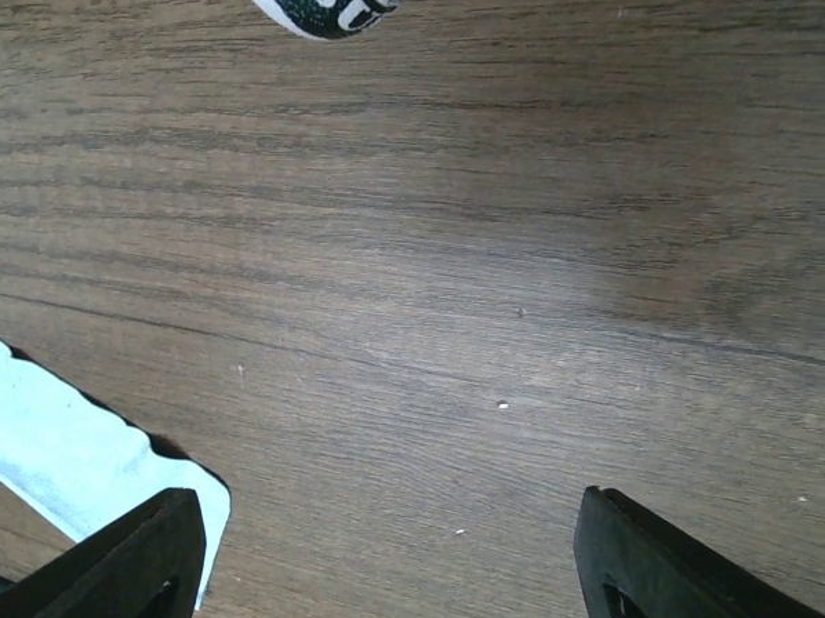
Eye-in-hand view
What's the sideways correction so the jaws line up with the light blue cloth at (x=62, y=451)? 5.5 in left
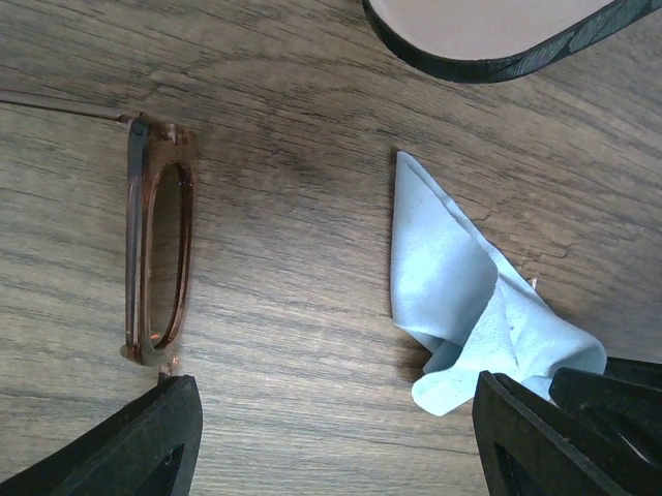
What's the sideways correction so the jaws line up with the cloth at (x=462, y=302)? 1.8 in right
